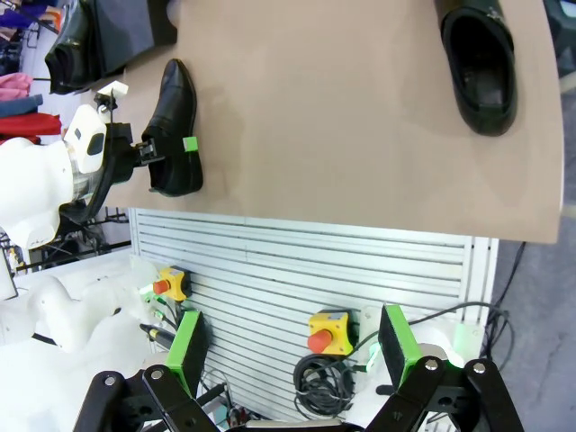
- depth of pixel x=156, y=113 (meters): 0.538
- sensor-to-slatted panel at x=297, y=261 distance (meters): 0.689
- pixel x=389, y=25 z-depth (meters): 0.375
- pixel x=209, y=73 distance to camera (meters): 0.556
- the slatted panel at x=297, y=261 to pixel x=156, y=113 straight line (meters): 0.409
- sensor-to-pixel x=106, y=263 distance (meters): 1.118
